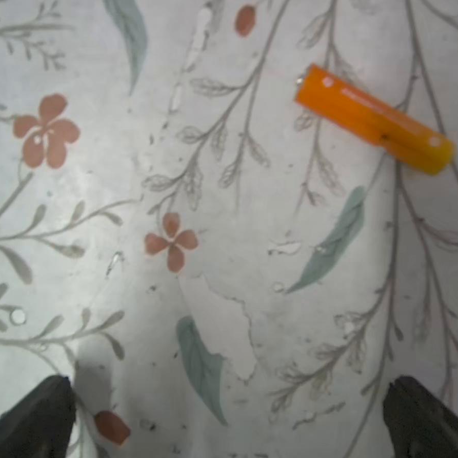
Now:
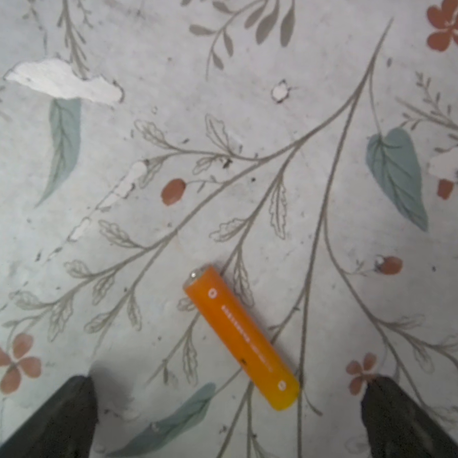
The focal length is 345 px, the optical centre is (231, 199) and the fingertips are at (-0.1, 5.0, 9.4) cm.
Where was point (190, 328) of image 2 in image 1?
[315, 143]
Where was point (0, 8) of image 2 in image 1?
out of view
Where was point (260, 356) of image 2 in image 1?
[400, 123]
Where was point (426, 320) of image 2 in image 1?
out of view
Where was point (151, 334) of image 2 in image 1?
[281, 165]
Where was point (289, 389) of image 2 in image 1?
[443, 145]
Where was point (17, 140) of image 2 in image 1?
[88, 43]
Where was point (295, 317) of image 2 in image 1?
[416, 87]
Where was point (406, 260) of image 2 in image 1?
out of view
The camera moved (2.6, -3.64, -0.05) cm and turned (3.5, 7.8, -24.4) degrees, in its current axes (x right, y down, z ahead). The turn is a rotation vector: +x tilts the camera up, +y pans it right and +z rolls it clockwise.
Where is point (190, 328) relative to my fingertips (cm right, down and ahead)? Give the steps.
Same point in image 1: (315, 143)
Lens distortion: small
Corrected for the turn = (315, 143) rotated by (-3.5, -7.8, 24.4) degrees = (278, 194)
Disparity in y = 194 - 328 = -134 px
Pixels from centre = 194 - 199 = -5 px
Depth = (focal length * move down - pixels from centre * move ahead) / disparity = (345 * (-3.64) - (-5) * (-0.05)) / (-134) = (-1255.8 - 0.25) / (-134) = -1256.05 / (-134) = 9.4 cm
Right of the camera: about -1.1 cm
Down from the camera: about 3.3 cm
Offset = (right, down, depth) - fingertips = (-1.1, 3.3, 9.4) - (-0.1, 5.0, 9.4) = (-1.0, -1.7, 0.0) cm
Is that point where the fingertips would close? maybe
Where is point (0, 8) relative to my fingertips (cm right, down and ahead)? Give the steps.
Same point in image 1: out of view, so can't triangulate
Estimated depth: about 9.6 cm
Right of the camera: about -6.5 cm
Down from the camera: about -5.0 cm
Offset = (right, down, depth) - fingertips = (-6.5, -5.0, 9.6) - (-0.1, 5.0, 9.4) = (-6.4, -10.0, 0.2) cm
Is that point where the fingertips would close? no
